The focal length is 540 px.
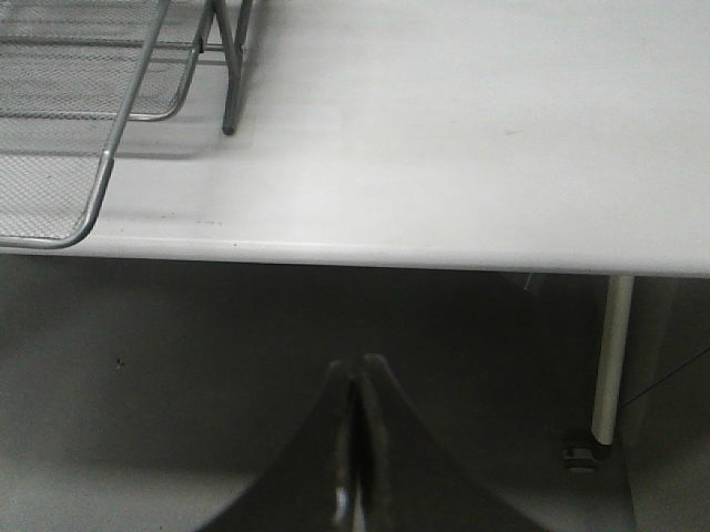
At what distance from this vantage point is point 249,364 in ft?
3.752

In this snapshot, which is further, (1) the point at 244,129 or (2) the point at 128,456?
(2) the point at 128,456

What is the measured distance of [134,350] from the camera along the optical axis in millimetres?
1168

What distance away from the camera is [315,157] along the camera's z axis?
46.5cm

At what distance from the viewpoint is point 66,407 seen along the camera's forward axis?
1.120 m

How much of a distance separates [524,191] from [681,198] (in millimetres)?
122

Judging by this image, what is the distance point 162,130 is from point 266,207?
129mm

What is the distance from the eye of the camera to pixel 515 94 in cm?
49.7

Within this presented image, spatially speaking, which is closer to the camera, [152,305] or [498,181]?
[498,181]

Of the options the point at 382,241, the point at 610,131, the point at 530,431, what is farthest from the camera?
the point at 530,431

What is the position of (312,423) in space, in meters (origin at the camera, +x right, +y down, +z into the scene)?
(-0.006, 0.027, 0.085)

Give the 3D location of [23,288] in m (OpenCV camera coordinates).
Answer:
(-0.742, 0.081, 1.249)

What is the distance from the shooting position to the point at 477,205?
0.436 metres

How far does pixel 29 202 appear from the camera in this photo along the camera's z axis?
1.465ft

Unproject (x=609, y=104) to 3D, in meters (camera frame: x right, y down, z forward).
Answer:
(0.229, -0.132, 0.489)

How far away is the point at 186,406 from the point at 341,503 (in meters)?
1.131

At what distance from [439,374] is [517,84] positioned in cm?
74.0

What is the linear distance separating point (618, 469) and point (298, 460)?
112.6 centimetres

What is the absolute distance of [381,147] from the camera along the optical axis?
469mm

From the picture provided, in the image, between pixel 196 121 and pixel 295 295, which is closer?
pixel 196 121

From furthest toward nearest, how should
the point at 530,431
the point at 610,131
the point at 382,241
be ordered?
the point at 530,431
the point at 610,131
the point at 382,241

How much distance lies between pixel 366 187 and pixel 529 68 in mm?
206

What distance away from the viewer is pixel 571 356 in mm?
1130
